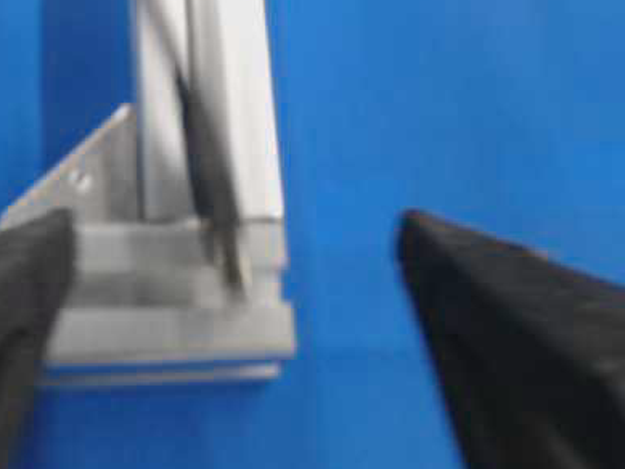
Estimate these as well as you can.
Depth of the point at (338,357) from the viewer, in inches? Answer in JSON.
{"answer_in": 9.3}
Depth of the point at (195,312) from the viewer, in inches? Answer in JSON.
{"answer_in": 7.8}
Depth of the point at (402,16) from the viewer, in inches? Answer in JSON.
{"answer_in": 10.8}
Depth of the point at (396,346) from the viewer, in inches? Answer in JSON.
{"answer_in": 9.4}
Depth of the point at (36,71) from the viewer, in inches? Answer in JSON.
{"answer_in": 9.5}
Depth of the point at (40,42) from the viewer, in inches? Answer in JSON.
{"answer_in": 9.7}
